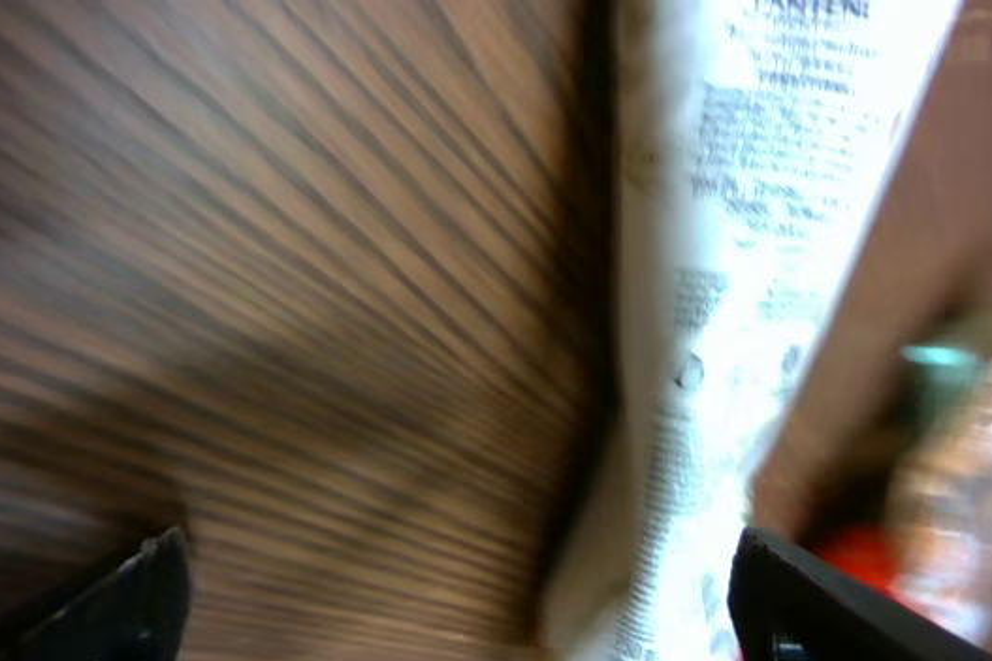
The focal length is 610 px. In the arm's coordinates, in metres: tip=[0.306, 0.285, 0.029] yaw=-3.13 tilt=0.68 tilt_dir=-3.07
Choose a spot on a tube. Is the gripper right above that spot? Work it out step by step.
Tube: pixel (770, 85)
Where the gripper would land: (350, 463)
Offset right in the image ≈ 0.066 m
Offset up in the image ≈ 0.068 m
Image right, in the arm's axes = (cos(yaw), sin(yaw)) = (cos(-3.13), sin(-3.13)) = (-1.000, -0.012)
Image up, in the arm's axes = (-sin(yaw), cos(yaw)) = (0.012, -1.000)
Move = offset right × image right + offset up × image up = 0.066 × (-1.000, -0.012) + 0.068 × (0.012, -1.000) = (-0.065, -0.069) m
Goal = tip + move = (0.306, 0.285) + (-0.065, -0.069) = (0.241, 0.216) m
Length of the move = √((-0.065)² + (-0.069)²) = 0.095 m
Lined up (within 0.02 m)? 0.095 ≥ 0.02, so no
